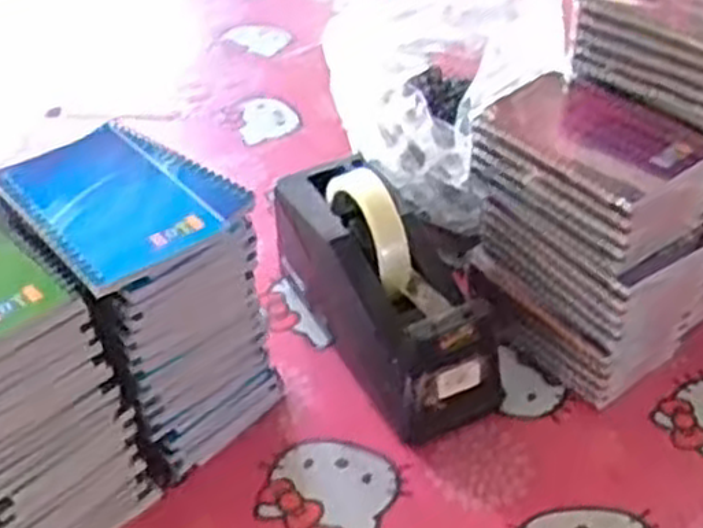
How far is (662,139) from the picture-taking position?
25.13 inches

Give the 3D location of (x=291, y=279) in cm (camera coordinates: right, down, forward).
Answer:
(-4.5, 1.1, 74.2)

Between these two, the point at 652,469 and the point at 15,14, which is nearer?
the point at 652,469

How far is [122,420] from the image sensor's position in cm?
56.7

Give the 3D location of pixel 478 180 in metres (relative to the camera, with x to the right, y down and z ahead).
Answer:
(0.085, -0.056, 0.654)

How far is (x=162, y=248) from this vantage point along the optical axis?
0.53m

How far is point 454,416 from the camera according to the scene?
63.1 cm

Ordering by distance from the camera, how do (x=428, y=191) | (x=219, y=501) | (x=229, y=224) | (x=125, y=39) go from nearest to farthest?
(x=229, y=224) → (x=219, y=501) → (x=428, y=191) → (x=125, y=39)

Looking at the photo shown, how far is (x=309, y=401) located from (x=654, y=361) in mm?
235

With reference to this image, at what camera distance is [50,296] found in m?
0.50

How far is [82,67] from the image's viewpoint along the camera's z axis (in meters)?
1.02

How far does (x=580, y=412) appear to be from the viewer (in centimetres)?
65.4

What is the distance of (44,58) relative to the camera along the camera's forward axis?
103.4 cm

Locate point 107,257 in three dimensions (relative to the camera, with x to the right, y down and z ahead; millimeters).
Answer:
(-129, -4, 522)

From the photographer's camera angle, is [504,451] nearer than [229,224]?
No

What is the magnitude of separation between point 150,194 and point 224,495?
0.19 meters

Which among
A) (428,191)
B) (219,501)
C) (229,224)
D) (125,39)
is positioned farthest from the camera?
(125,39)

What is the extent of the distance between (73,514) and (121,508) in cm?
3.2

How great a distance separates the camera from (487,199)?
2.160ft

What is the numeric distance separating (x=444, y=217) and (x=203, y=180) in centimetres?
19.6

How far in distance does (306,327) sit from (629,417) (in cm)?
23.5

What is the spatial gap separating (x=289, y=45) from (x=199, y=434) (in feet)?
1.85

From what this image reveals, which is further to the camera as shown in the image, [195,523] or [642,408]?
[642,408]
